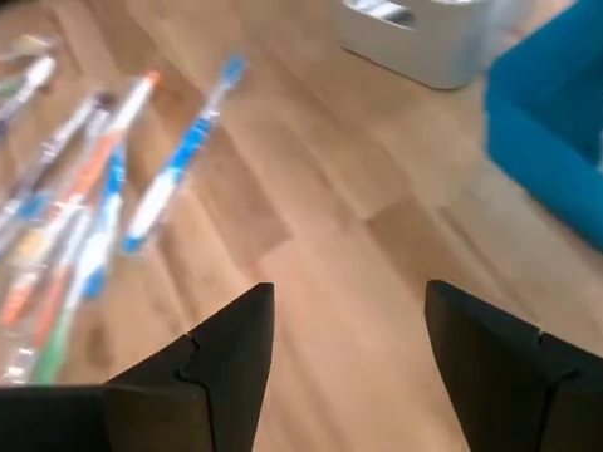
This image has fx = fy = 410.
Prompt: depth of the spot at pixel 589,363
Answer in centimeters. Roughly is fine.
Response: Roughly 6 cm.

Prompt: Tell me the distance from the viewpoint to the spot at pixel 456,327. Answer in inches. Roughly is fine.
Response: Roughly 3 in.

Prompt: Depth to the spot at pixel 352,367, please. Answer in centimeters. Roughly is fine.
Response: Roughly 23 cm.

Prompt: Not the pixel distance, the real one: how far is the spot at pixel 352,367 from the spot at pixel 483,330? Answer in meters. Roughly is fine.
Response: Roughly 0.17 m.

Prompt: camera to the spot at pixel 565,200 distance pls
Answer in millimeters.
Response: Roughly 217 mm.

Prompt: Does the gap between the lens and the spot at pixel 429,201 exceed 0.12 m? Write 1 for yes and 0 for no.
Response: 1

